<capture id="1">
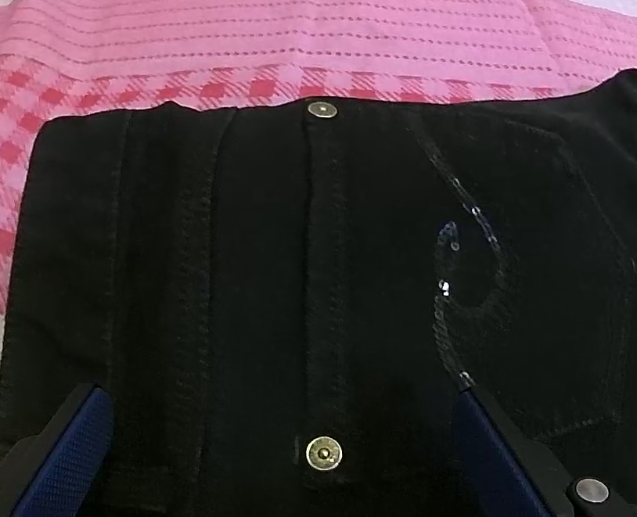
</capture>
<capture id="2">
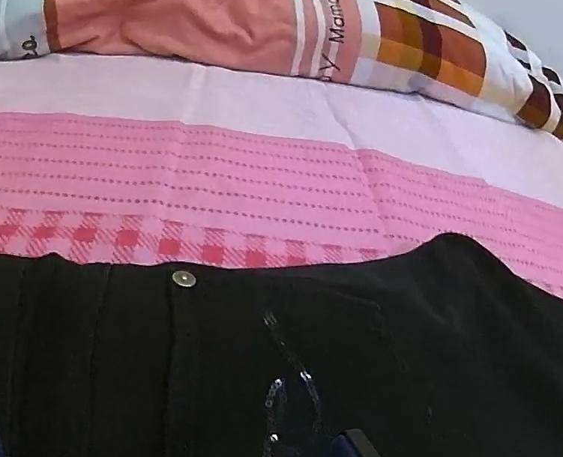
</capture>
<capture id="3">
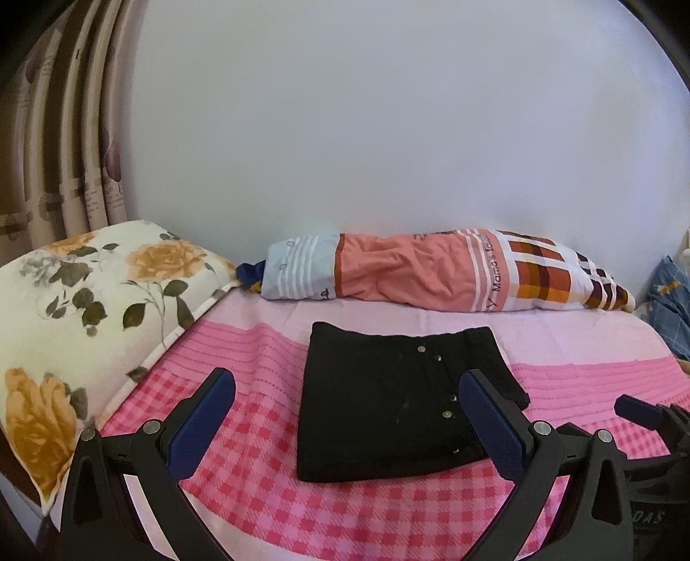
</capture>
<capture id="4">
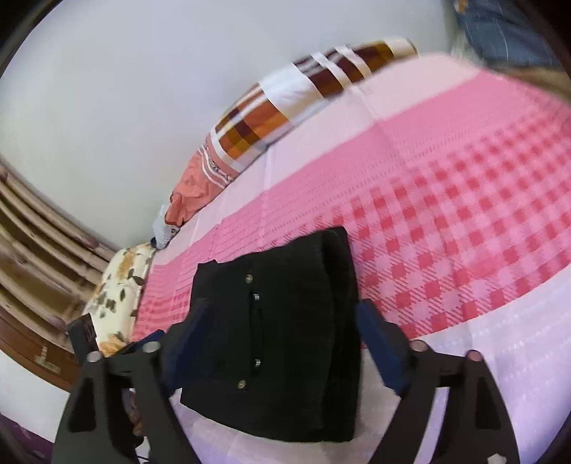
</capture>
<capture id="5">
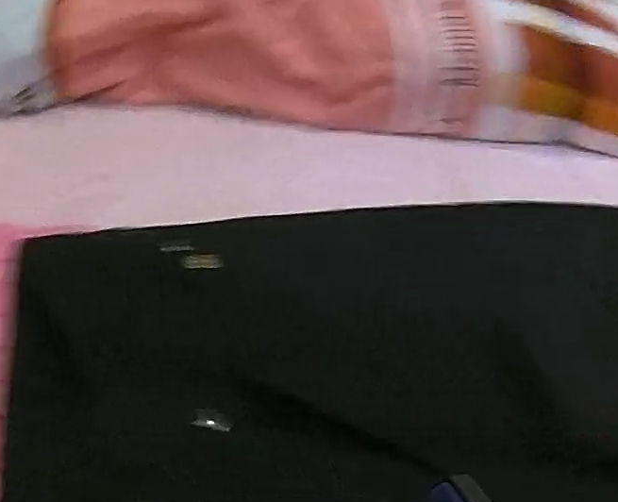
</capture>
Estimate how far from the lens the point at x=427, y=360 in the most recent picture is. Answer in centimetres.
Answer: 27.2
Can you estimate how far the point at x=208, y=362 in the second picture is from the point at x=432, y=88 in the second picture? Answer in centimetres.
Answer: 50.6
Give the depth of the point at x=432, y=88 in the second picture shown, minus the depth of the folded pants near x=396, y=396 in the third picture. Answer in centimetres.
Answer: 27.8
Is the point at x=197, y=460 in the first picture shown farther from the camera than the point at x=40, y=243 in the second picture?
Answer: no
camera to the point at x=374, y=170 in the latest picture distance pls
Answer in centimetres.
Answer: 41.4
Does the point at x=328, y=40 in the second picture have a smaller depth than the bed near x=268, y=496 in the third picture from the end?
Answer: no
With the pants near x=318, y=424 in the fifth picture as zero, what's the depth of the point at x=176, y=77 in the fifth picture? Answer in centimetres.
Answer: 19.5
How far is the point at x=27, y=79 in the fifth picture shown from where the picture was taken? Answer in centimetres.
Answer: 37.9
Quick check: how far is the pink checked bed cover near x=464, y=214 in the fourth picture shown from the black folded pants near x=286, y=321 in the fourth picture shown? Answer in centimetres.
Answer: 18.6
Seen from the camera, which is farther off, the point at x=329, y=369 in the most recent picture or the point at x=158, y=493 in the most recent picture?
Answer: point at x=329, y=369 in the most recent picture
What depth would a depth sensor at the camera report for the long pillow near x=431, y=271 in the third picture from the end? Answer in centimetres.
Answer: 49.3
